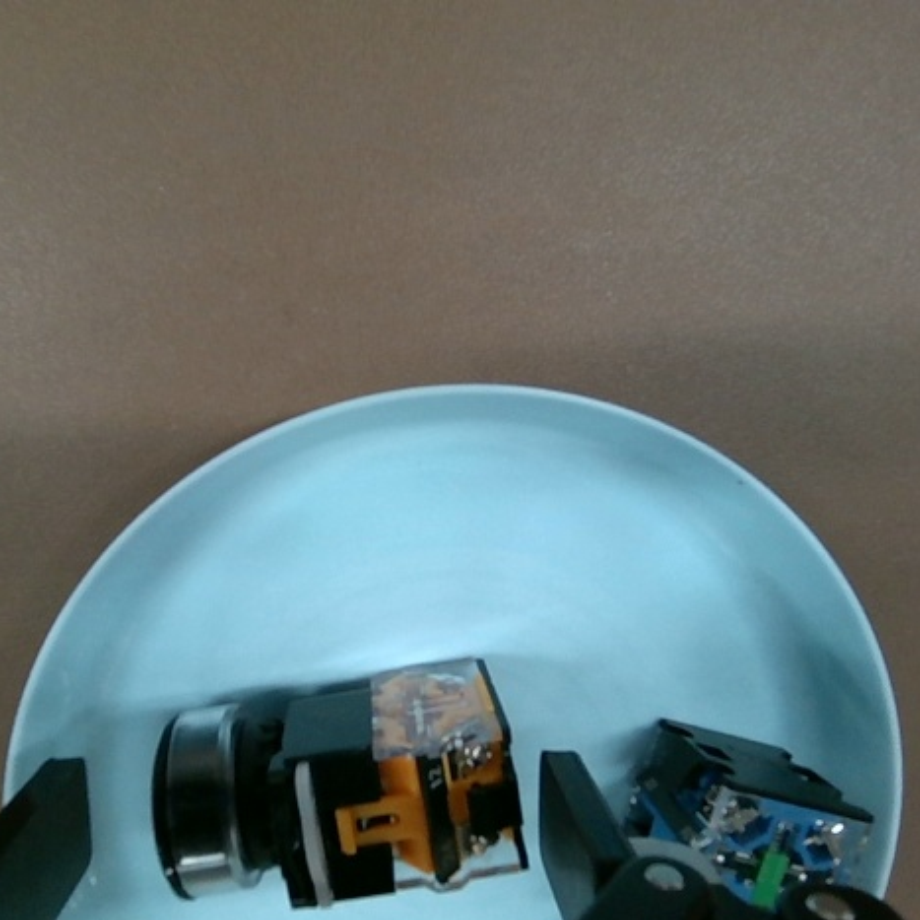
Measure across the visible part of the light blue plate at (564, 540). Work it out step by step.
True span ≈ 16.9 cm
Opposite edges: (36, 665), (883, 665)
Span in the image = 883 − 36 = 847 px
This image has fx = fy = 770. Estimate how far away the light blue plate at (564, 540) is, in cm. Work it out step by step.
Depth = focal length × true span ÷ span in the image = 770 × 16.9 ÷ 847 = 15.4 cm
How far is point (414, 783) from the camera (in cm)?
13.7
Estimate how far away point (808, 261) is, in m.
0.160
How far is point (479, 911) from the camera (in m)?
0.180
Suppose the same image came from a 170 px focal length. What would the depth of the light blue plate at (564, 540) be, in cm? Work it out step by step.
Depth = focal length × true span ÷ span in the image = 170 × 16.9 ÷ 847 = 3.4 cm
